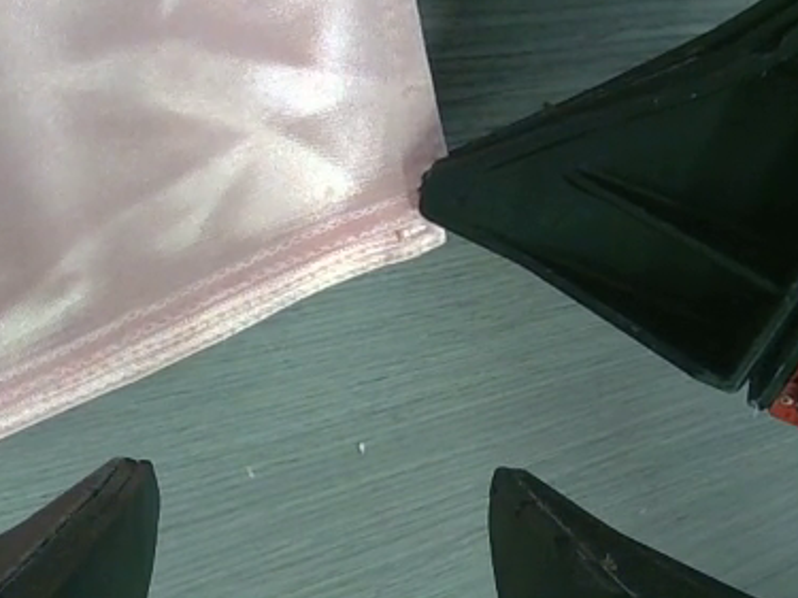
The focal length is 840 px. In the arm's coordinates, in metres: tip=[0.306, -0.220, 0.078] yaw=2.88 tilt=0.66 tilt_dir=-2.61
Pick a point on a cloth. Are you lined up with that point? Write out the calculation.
Cloth: at (11, 130)
Where the gripper would land if lowered vertically: (193, 359)
Gap right in the picture ≈ -0.035 m
Gap up in the picture ≈ 0.056 m
Picture right, in the arm's axes = (cos(yaw), sin(yaw)) = (cos(2.88), sin(2.88)) = (-0.966, 0.259)
Picture up, in the arm's axes = (-sin(yaw), cos(yaw)) = (-0.259, -0.966)
Move = gap right × picture right + gap up × picture up = -0.035 × (-0.966, 0.259) + 0.056 × (-0.259, -0.966) = (0.019, -0.063) m
Target = tip + move = (0.306, -0.220) + (0.019, -0.063) = (0.325, -0.283) m
Distance to move = √(0.019² + (-0.063)²) = 0.066 m
Lined up (within 0.02 m)? 0.066 ≥ 0.02, so no
